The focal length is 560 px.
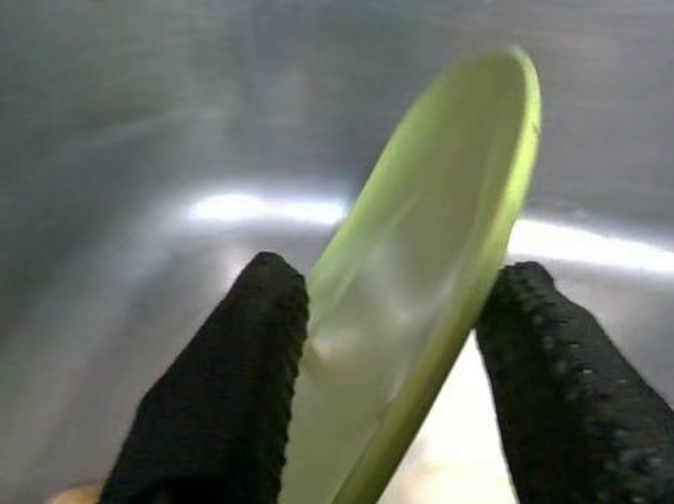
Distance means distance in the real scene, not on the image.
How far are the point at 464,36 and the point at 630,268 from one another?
0.566ft

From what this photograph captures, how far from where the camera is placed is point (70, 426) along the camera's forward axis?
0.931 feet

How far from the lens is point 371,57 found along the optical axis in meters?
0.29

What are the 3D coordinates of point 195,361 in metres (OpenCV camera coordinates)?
(-0.018, 0.014, 0.070)

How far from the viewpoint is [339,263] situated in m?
0.21

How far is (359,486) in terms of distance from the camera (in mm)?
78

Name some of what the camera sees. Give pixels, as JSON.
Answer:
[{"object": "pale green plate", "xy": [423, 276]}]

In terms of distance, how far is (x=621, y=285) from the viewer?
12.96 inches

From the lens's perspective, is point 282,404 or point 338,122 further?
point 338,122

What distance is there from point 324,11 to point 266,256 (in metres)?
0.22

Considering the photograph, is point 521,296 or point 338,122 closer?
point 521,296

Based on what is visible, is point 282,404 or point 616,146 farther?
point 616,146

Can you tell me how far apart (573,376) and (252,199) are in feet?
0.99

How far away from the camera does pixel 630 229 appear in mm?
328

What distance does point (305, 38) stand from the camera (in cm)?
29.1

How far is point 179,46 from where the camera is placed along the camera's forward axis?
29.4 cm

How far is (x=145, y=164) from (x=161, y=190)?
0.02 m

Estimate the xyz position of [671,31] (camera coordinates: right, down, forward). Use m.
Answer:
(0.161, -0.106, 0.257)
